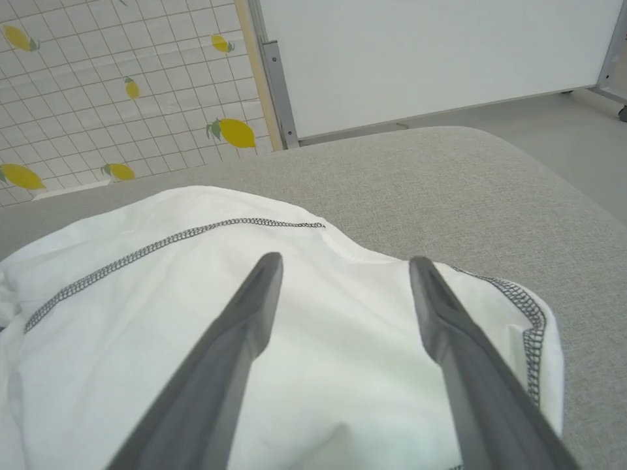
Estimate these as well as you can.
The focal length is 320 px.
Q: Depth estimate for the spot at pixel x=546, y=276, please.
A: The camera is 8.2 in from the spot at pixel x=546, y=276.
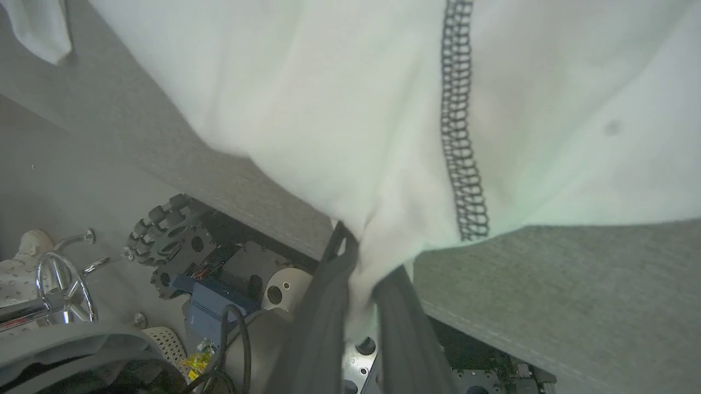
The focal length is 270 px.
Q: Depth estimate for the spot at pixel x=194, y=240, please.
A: The camera is 19.4 in from the spot at pixel x=194, y=240.
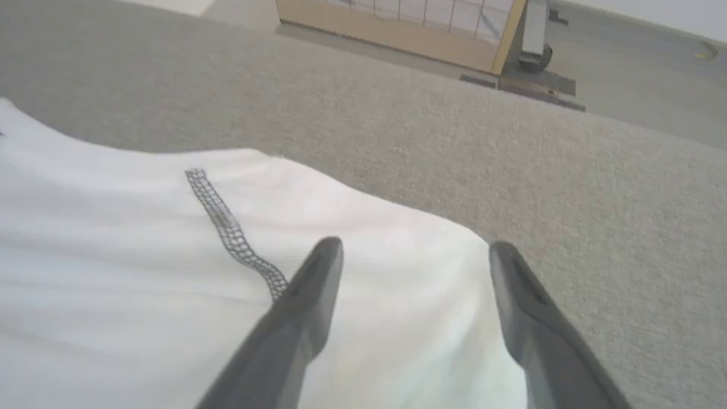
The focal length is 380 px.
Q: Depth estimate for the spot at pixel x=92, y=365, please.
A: The camera is 5.3 in from the spot at pixel x=92, y=365.
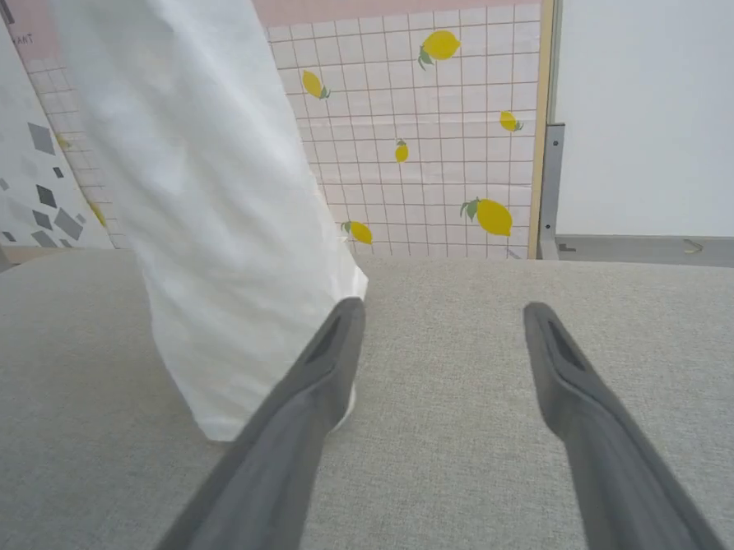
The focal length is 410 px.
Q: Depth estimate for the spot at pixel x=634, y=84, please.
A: The camera is 32.5 in from the spot at pixel x=634, y=84.
